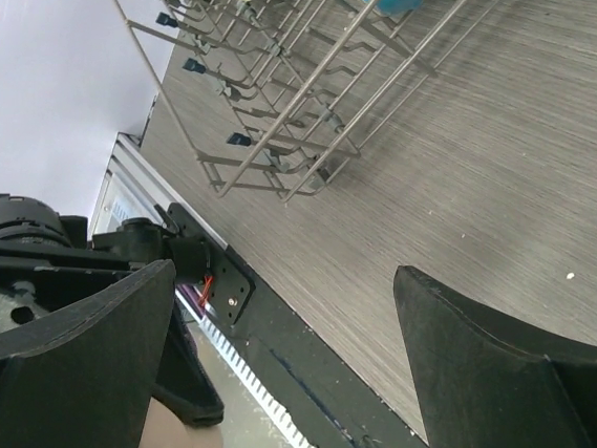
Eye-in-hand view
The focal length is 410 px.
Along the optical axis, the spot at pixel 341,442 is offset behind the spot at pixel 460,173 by 69 millimeters.
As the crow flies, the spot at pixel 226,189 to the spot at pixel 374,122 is 179 millimeters.
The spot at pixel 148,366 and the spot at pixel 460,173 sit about 300 millimeters from each other.
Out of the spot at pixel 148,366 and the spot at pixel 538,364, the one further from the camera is the spot at pixel 148,366.
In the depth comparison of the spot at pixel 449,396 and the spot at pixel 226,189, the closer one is the spot at pixel 449,396.
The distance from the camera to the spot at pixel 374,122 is 396 millimeters.
